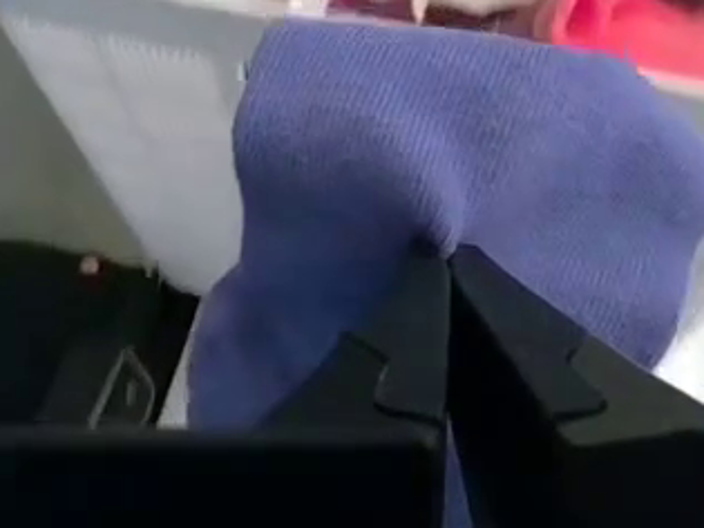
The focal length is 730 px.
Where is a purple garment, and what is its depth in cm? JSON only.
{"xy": [441, 139], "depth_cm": 10.6}
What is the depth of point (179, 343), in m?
0.37
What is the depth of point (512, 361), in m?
0.07
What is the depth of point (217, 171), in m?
0.28
